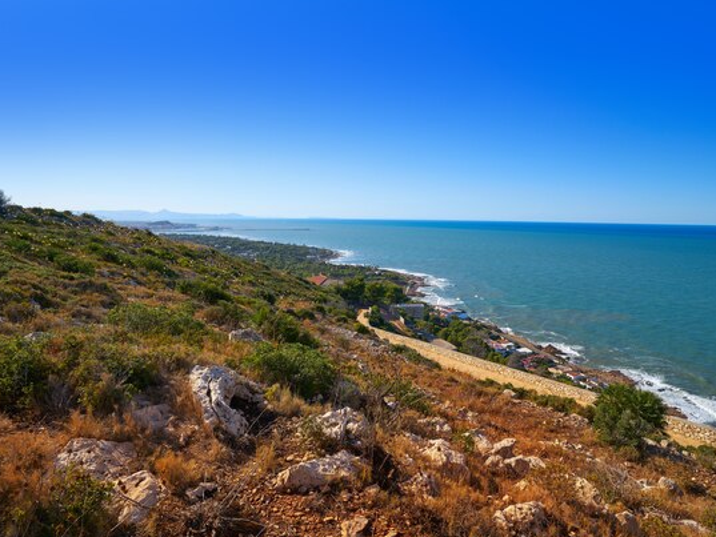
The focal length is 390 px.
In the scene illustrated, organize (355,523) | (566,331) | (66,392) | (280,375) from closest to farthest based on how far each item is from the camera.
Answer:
(355,523) < (66,392) < (280,375) < (566,331)

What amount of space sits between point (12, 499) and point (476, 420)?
10.1 meters

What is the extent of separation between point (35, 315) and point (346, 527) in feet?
33.4

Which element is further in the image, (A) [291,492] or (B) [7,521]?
(A) [291,492]

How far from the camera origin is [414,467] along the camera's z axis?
5757 millimetres

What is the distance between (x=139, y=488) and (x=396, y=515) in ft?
9.49

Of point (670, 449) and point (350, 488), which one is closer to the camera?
point (350, 488)

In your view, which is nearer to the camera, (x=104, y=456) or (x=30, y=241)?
(x=104, y=456)

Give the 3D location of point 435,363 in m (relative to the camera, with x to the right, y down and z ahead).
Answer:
(4.29, 5.25, 21.18)

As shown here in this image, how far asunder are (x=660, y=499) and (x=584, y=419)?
7.94 m

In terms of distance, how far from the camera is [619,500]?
20.5 feet

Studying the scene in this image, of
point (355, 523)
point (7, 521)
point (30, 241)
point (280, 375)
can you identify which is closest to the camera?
point (7, 521)

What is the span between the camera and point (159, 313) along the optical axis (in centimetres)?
1077

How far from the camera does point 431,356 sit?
25.5 meters

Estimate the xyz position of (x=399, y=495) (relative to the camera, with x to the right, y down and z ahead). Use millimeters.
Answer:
(542, 2930, 4985)

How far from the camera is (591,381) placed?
27494 millimetres

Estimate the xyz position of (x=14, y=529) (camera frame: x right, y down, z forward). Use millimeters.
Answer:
(-2810, 2149, 3314)

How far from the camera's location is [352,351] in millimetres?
18174

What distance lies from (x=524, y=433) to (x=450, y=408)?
2.18 m

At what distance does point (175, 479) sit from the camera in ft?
15.3

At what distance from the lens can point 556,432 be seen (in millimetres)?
11941

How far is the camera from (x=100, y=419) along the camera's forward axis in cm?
561

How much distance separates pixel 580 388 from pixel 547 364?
865 centimetres
